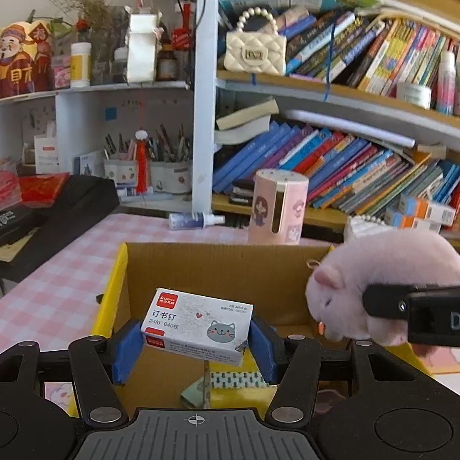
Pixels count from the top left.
<question>Is the horizontal gap from the pink plush toy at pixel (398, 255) to the left edge bigger than half the image width?
a) yes
b) no</question>
<answer>a</answer>
<question>Were the pink plush toy exchanged with an item placed at the very middle of the picture, in which direction, left or right, would the item be carried?
a) left
b) right</question>
<answer>b</answer>
